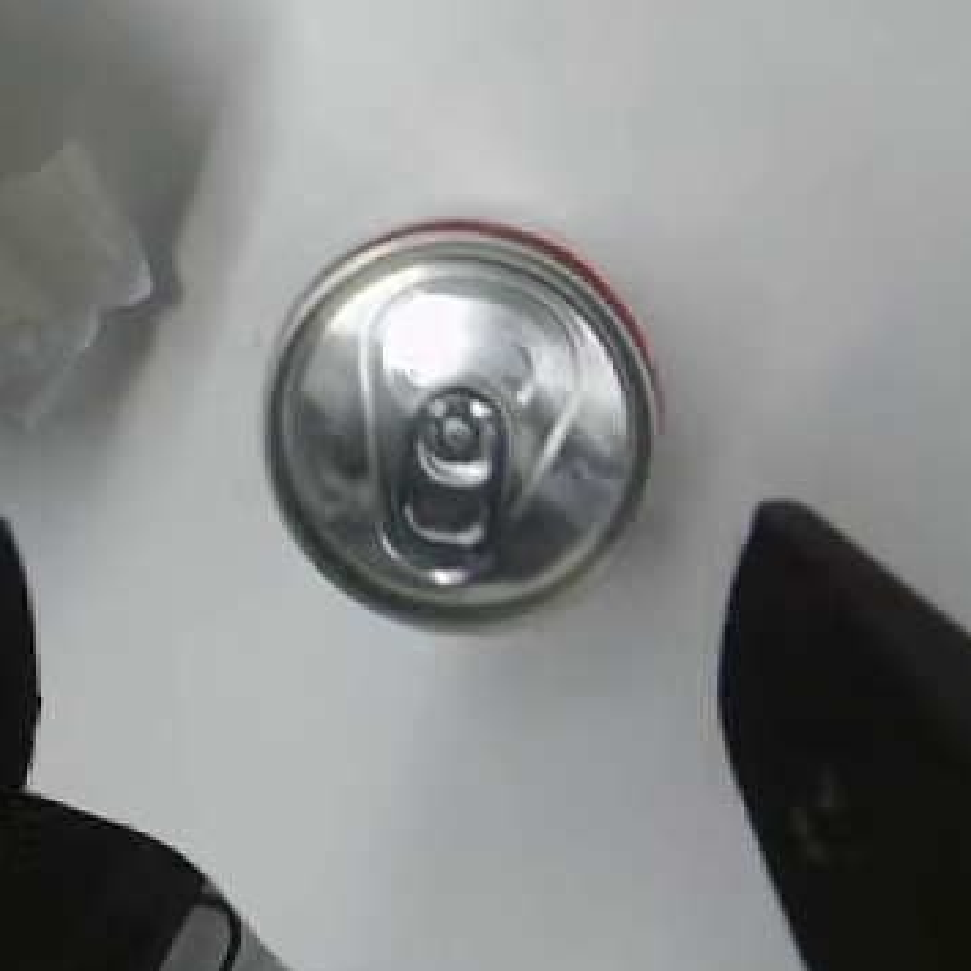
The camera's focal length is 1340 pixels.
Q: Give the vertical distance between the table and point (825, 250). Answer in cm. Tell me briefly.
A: It's 0.0 cm up.
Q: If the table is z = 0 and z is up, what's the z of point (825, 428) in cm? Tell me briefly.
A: It's 0.0 cm up.
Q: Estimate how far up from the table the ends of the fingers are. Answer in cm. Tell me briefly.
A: The drop is 21.0 cm.
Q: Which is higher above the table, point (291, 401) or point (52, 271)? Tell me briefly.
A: Point (291, 401) is higher.
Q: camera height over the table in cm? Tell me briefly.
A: It's 32.7 cm up.
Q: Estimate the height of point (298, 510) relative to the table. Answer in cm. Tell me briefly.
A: It's 14.4 cm up.
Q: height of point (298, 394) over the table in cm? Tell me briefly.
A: Its height is 14.5 cm.
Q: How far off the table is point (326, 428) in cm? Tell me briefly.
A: It's 14.5 cm up.
